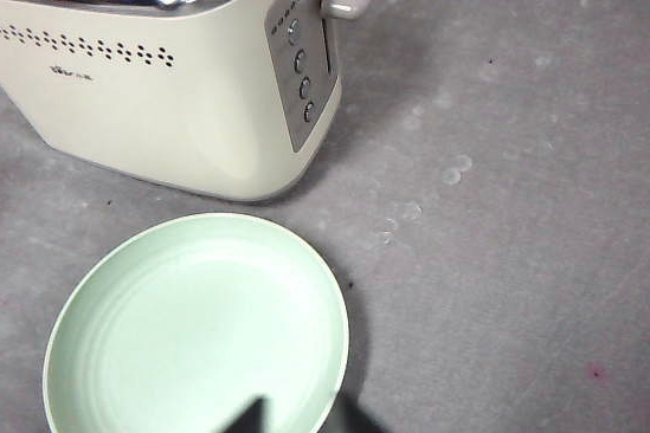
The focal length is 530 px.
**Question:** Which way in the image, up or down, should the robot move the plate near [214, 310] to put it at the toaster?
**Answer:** Up.

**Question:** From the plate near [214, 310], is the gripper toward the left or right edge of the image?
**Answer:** Right.

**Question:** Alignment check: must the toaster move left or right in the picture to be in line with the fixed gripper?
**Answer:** Right.

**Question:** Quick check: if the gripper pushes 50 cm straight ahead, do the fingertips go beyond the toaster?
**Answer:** Yep.

